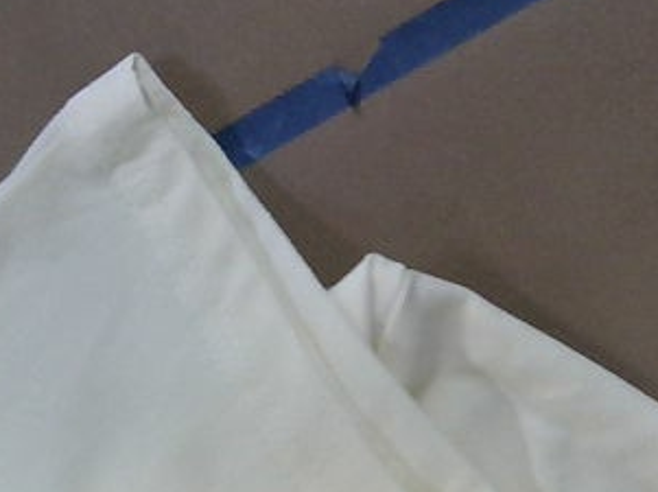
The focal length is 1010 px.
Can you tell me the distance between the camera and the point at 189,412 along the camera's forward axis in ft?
0.752

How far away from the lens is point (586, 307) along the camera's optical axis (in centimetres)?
21.1

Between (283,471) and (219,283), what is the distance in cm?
4.3

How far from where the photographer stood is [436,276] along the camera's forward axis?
0.217 metres

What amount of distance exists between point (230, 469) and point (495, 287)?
70 millimetres

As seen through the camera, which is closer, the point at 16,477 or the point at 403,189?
the point at 403,189

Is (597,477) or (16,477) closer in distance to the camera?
(597,477)

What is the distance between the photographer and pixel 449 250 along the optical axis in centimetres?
21.6

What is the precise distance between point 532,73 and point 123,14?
9.2 cm

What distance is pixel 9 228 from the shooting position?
235 millimetres

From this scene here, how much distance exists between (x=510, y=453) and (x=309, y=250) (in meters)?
0.060

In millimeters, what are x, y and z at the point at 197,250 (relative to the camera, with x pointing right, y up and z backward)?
(-29, -1, -226)

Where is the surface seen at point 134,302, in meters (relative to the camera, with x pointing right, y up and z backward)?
(-0.043, -0.012, -0.230)

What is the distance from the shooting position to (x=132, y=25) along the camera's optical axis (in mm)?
226

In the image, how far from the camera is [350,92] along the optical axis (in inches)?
8.49

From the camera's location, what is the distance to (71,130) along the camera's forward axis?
0.754 ft

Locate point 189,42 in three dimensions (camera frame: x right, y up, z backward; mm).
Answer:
(-31, 45, -224)

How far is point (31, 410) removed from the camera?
23.6cm

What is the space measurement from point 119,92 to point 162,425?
7.5 cm

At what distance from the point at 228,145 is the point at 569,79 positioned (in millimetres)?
75

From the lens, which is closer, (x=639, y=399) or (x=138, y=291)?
(x=639, y=399)
